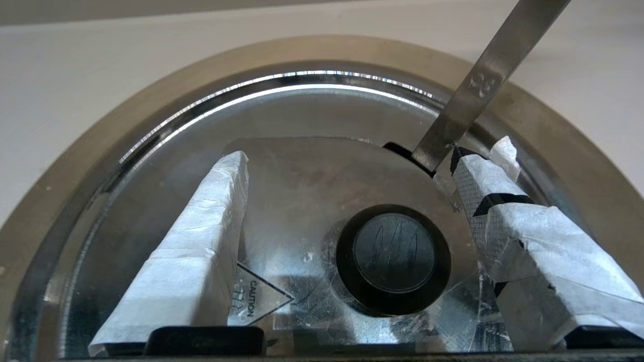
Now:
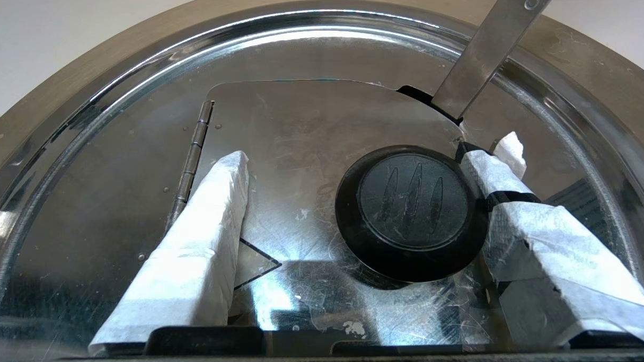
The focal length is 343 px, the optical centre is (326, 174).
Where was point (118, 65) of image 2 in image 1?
[149, 123]
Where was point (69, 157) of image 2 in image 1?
[113, 205]
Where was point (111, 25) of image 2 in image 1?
[134, 77]
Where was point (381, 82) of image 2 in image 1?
[370, 138]
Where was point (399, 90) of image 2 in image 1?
[385, 146]
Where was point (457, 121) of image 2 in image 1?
[431, 174]
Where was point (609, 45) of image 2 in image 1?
[554, 105]
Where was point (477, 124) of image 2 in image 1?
[447, 176]
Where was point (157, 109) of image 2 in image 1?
[184, 162]
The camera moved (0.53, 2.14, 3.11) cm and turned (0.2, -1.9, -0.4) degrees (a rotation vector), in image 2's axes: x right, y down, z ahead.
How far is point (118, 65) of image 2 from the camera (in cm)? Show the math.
Match in image 1: (149, 123)
Lens distortion: small
Corrected for the turn = (149, 123) rotated by (-0.2, 1.9, 0.4) degrees = (164, 124)
Disparity in y = 124 − 65 = 59 px
Pixels from centre = 124 − 174 = -50 px
Depth = (focal length × move down − pixels from centre × move ahead) / disparity = (343 × 2.14 − (-50) × 3.11) / 59 = (734.02 − (-155.5)) / 59 = 889.52 / 59 = 15.1 cm
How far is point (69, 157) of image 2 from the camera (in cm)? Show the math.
Match in image 1: (113, 205)
Lens distortion: small
Corrected for the turn = (113, 205) rotated by (-0.2, 1.9, 0.4) degrees = (128, 204)
Disparity in x = 128 − 69 = 59 px
Pixels from centre = 128 − 326 = -198 px
Depth = (focal length × move right − pixels from centre × move ahead) / disparity = (343 × 0.53 − (-198) × 3.11) / 59 = (181.79 − (-615.78)) / 59 = 797.57 / 59 = 13.5 cm
